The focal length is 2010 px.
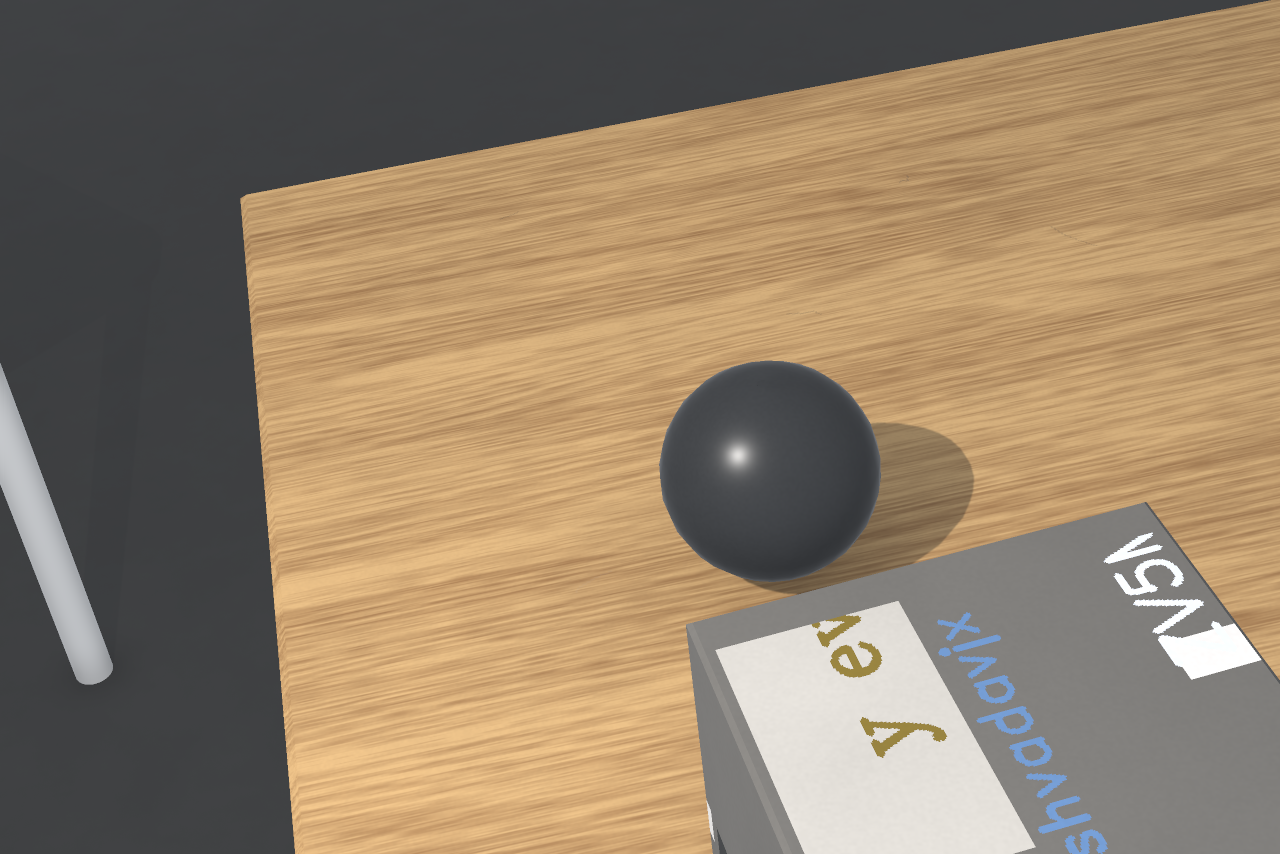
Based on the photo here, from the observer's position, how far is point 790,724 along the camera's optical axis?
266mm

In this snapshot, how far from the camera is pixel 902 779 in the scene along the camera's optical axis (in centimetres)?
25.7

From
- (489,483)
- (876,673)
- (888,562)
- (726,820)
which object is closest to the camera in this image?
(876,673)

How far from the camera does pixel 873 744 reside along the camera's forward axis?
0.858 ft

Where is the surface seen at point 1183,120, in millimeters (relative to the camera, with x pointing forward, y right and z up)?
(515, 139, 78)

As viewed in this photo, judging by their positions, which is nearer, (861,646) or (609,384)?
(861,646)

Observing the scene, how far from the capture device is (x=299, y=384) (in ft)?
1.521

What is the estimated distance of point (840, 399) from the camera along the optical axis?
379mm

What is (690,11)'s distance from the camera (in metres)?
2.228

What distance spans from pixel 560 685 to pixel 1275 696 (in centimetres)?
15.5

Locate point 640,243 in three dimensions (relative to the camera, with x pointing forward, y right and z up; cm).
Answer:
(49.5, 0.0, 4.5)

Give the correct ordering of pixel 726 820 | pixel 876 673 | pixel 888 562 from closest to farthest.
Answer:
1. pixel 876 673
2. pixel 726 820
3. pixel 888 562

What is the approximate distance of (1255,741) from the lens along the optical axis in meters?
0.256

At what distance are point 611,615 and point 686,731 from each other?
0.114 feet

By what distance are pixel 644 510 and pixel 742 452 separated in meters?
0.052

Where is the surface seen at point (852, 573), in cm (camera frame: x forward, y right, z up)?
(39.6, 4.2, -2.9)

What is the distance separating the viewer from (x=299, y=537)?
0.421 metres

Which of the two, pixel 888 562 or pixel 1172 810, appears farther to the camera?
pixel 888 562

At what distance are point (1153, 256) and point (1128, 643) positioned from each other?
0.712ft

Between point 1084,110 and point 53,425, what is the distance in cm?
137.5

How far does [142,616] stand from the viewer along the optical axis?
5.062ft

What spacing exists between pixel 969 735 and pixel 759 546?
11.6 centimetres

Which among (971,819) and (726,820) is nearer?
(971,819)
